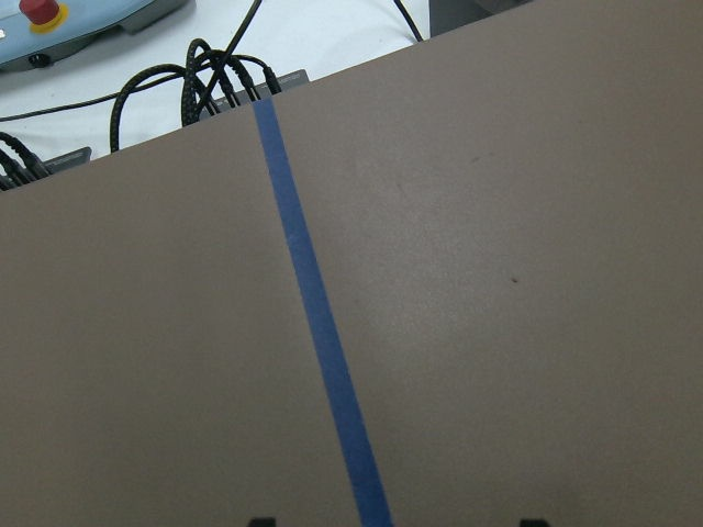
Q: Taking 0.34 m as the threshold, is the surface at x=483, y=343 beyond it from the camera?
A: Nope
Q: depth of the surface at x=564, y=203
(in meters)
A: 0.21 m
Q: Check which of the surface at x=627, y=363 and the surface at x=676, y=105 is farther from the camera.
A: The surface at x=676, y=105
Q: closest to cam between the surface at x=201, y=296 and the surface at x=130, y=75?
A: The surface at x=201, y=296
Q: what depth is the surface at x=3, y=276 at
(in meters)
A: 0.24 m
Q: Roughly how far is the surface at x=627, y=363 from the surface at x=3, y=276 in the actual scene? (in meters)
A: 0.27 m
